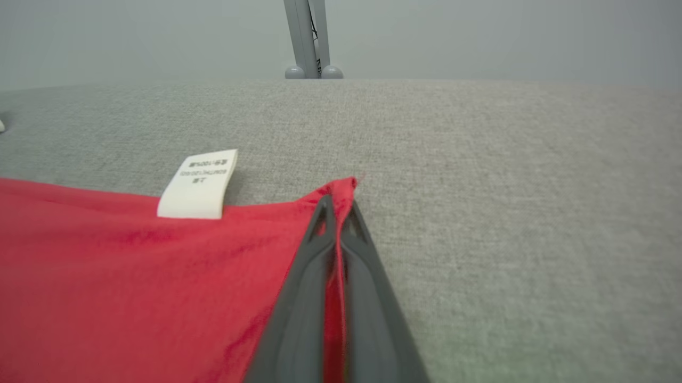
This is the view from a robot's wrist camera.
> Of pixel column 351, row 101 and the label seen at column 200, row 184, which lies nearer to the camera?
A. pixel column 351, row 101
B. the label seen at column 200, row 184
B
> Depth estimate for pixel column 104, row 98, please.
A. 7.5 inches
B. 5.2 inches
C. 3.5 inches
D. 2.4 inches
A
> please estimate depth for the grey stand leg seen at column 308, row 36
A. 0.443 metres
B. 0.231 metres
A
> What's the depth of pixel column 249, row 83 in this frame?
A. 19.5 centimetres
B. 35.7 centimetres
A
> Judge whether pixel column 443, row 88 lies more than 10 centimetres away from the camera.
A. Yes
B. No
A
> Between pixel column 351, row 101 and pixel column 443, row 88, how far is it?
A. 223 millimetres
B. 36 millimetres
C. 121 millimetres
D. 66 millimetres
D
